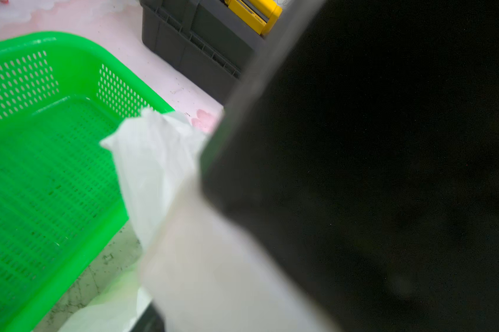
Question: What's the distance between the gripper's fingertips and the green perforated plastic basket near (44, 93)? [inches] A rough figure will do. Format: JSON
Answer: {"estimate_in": 16}

